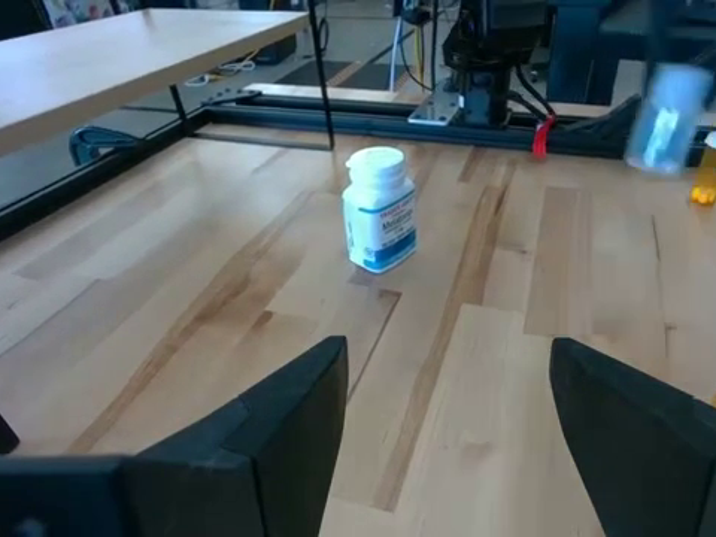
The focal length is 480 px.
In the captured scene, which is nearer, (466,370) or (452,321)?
(466,370)

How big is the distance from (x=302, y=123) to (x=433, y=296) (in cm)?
36.5

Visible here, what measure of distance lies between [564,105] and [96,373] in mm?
613

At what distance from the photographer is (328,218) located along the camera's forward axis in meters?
0.441

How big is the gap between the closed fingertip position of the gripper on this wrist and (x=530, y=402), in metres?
0.178

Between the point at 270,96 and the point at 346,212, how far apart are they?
1.328ft

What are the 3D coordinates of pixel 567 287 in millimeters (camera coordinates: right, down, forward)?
(151, 13, 335)

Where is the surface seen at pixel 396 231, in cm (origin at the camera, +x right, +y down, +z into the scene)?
(2.9, -2.7, 35.5)

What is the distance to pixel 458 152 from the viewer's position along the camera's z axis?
537mm

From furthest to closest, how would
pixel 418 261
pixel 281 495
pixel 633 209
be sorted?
1. pixel 633 209
2. pixel 418 261
3. pixel 281 495

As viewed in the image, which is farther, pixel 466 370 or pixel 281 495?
pixel 466 370

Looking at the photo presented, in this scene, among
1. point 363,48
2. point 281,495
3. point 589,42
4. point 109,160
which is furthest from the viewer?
point 363,48

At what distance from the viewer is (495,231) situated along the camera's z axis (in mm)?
401

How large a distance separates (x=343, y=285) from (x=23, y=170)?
39.0 cm

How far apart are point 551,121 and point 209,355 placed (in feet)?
1.445

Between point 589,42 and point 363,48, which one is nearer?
point 589,42

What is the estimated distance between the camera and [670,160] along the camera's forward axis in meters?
0.284

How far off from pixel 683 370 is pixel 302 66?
3944 mm

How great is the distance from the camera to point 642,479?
68 millimetres

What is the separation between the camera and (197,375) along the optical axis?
0.987 ft

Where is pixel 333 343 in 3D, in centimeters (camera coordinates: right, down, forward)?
(-0.5, 1.6, 10.2)

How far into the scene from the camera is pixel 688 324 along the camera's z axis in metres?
0.294

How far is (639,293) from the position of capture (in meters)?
0.323

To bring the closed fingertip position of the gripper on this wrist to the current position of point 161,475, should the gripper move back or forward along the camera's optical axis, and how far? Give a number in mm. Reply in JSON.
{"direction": "back", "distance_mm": 66}

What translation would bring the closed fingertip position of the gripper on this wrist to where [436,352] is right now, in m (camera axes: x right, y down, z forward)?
(0.028, 0.032, 0.190)

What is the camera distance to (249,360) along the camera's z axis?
0.307 m

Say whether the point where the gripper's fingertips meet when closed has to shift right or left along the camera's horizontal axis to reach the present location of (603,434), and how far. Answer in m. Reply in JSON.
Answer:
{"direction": "right", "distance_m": 0.021}
